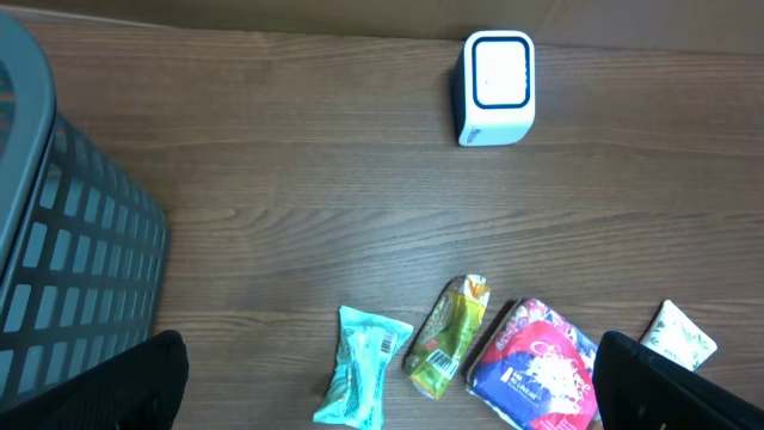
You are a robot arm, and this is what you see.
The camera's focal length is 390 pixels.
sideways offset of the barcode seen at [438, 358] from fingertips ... right by 57mm
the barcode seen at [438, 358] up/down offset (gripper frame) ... down by 240mm
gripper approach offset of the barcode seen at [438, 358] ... 228mm
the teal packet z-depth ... 433mm
